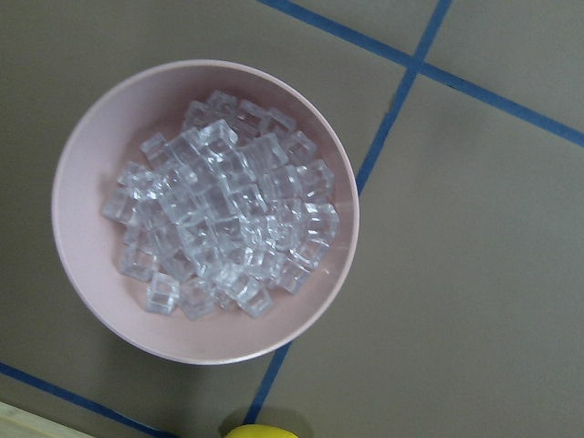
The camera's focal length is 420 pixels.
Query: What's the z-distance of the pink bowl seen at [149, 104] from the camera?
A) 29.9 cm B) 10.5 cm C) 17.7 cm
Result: A)
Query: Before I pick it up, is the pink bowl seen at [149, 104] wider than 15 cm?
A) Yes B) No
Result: A)
